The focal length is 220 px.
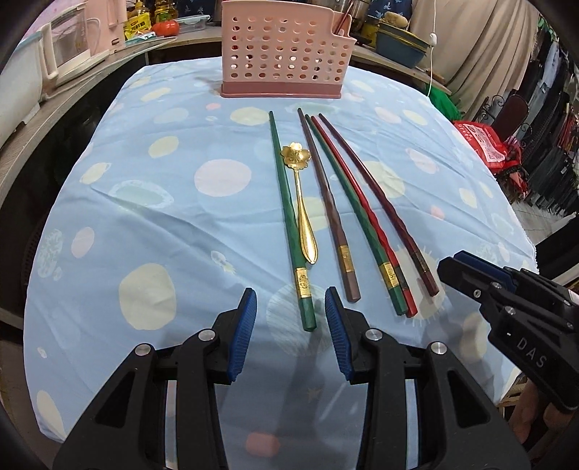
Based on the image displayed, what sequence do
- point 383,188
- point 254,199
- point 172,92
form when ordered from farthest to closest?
1. point 172,92
2. point 383,188
3. point 254,199

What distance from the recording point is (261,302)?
130 millimetres

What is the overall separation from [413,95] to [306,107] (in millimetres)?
368

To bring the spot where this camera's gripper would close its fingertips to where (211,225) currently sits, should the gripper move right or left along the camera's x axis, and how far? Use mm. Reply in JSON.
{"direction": "left", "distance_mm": 55}

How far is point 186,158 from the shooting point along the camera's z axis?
0.604 feet

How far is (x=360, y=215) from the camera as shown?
0.173 meters

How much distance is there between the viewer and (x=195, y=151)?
0.191 m

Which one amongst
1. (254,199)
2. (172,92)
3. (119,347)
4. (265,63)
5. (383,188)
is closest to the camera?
(119,347)

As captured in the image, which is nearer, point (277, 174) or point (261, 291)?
point (261, 291)

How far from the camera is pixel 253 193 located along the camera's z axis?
172mm

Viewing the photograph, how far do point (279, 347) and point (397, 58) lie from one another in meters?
0.941

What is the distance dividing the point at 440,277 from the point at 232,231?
150mm

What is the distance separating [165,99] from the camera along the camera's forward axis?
0.811 feet

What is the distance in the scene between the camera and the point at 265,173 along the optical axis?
0.185 m

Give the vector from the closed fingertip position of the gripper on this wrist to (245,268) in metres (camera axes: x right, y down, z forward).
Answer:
(-0.028, -0.013, 0.009)

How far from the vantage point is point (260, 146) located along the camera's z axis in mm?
204

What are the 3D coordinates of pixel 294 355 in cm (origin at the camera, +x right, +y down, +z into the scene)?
(0.3, 7.0, 11.6)

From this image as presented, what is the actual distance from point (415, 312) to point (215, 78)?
1.368ft

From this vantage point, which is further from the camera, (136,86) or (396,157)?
(136,86)

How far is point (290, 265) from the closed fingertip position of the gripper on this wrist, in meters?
0.021

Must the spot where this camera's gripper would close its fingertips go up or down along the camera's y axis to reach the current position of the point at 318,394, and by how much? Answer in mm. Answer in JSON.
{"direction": "down", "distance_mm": 59}

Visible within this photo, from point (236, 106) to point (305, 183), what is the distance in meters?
0.156

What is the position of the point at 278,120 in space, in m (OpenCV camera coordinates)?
(-0.013, -0.131, 0.234)

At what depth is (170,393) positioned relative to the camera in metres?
0.094

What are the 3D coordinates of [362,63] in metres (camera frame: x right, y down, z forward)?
(0.266, -0.627, 0.607)

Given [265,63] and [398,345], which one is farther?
[265,63]

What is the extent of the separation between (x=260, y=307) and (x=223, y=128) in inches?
7.44
